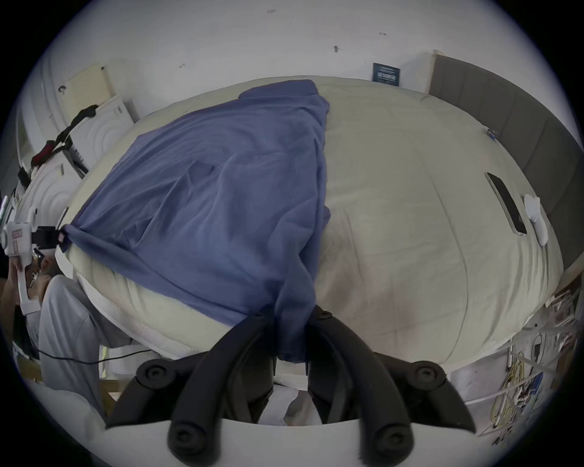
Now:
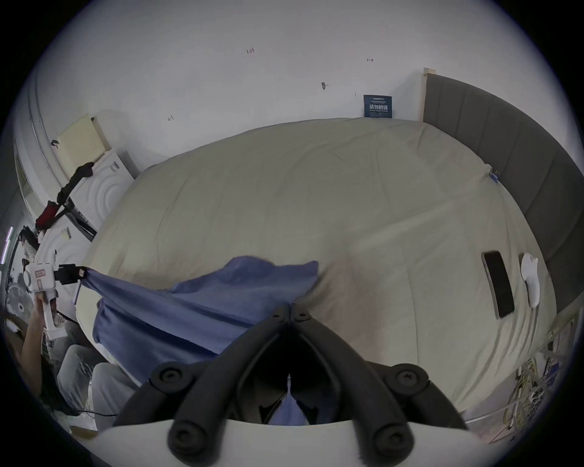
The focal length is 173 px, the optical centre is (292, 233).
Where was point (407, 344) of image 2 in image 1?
[432, 203]
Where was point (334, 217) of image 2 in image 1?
[338, 112]
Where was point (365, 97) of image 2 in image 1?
[374, 65]
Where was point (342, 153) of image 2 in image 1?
[348, 89]
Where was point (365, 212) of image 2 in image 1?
[368, 114]
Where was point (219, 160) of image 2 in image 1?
[227, 93]
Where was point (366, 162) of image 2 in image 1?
[370, 95]
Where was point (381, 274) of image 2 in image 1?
[388, 145]
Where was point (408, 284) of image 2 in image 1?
[417, 158]
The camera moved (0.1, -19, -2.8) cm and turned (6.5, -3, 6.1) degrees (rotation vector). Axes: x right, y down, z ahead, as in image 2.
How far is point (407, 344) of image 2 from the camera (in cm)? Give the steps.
In image 1: (432, 203)
Lens distortion: too large to triangulate
Depth by eye: about 17.5 cm
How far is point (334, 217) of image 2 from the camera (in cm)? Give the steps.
In image 1: (338, 112)
Lens distortion: too large to triangulate
Depth by eye: about 33.6 cm
